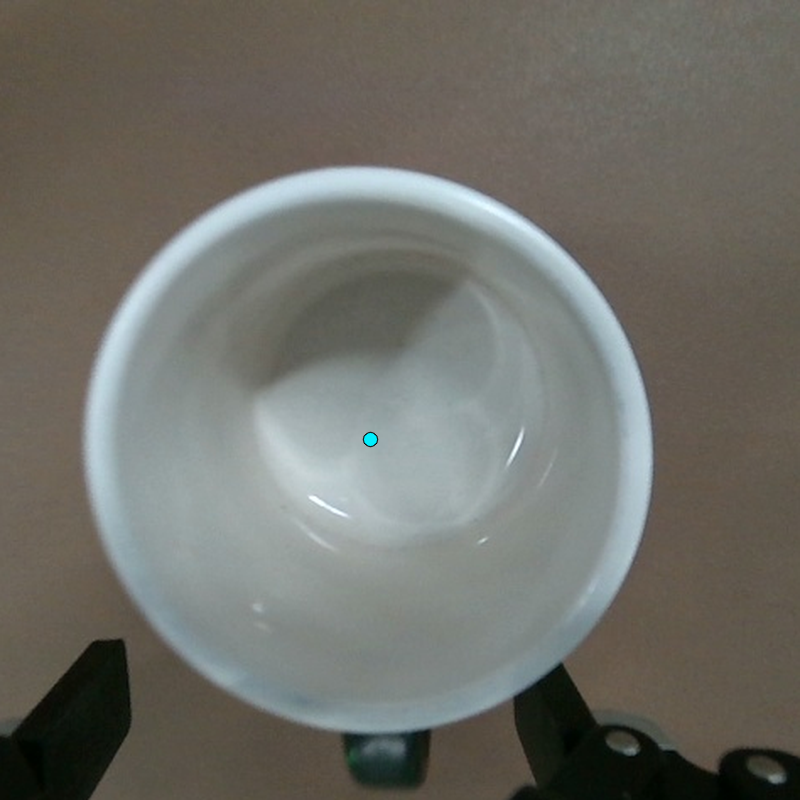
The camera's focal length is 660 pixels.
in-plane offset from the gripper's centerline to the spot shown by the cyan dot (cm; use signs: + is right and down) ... [+1.3, -4.6]
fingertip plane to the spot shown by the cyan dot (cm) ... 3.8
